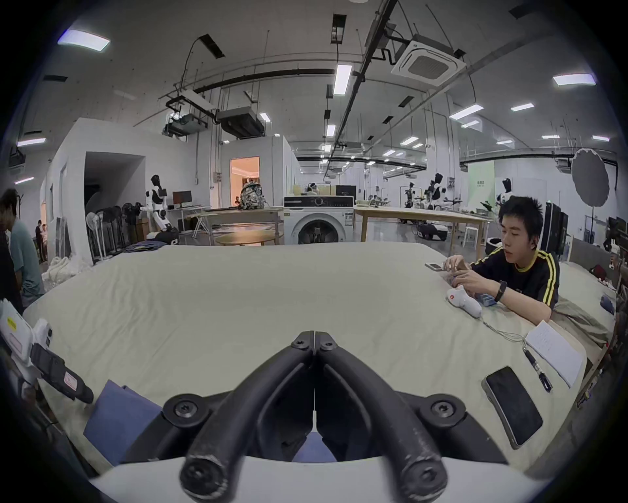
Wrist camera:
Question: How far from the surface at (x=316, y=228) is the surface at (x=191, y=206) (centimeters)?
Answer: Close to 503.7 cm.

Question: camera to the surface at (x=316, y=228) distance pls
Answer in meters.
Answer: About 1.595 m.

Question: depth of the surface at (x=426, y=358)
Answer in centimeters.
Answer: Roughly 26.8 cm from the viewpoint.

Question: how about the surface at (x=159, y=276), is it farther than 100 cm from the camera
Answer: No

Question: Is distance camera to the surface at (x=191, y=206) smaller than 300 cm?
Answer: No

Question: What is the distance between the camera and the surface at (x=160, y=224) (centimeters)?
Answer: Around 294.1 cm.

